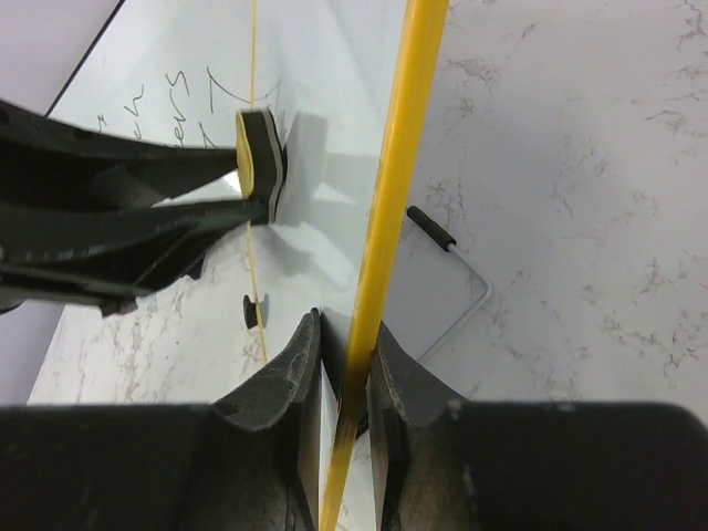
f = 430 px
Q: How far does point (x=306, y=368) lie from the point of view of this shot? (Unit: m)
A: Around 0.097 m.
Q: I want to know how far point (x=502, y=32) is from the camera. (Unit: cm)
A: Point (x=502, y=32) sits about 35.8 cm away.
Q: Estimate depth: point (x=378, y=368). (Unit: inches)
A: Point (x=378, y=368) sits about 3.9 in away.
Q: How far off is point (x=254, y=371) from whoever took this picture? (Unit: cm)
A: Roughly 38.6 cm from the viewpoint.
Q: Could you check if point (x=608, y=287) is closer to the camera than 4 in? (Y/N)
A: N.
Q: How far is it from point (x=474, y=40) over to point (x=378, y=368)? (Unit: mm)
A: About 373 mm.
